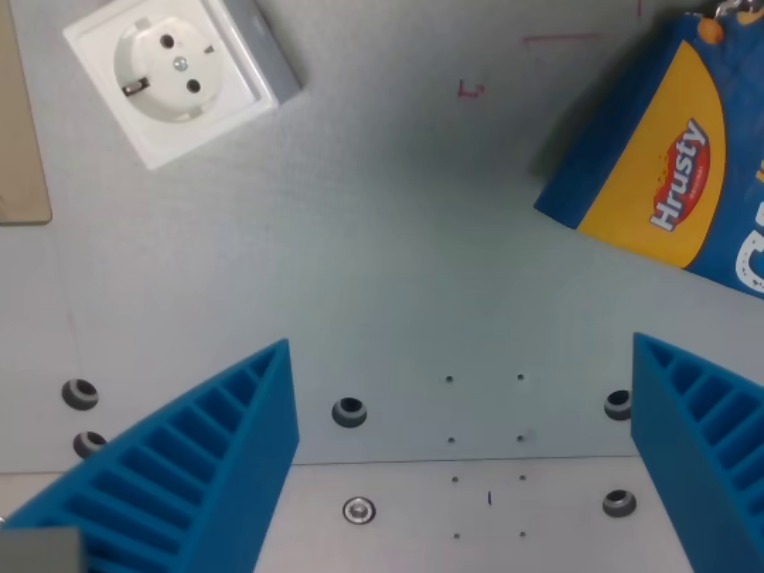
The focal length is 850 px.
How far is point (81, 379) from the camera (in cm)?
43.6
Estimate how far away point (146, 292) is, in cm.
41.6
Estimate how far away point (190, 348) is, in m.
0.429
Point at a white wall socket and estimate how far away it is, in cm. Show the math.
Position in the image: (184, 61)
Endpoints: (107, 103), (261, 17)
Apparent size = sqrt((261 - 107)^2 + (103 - 17)^2) = 176 px
Actual size: about 7.1 cm
Distance from the camera = focal length * actual size / apparent size = 850 * 7.1 / 176 = 34.3 cm
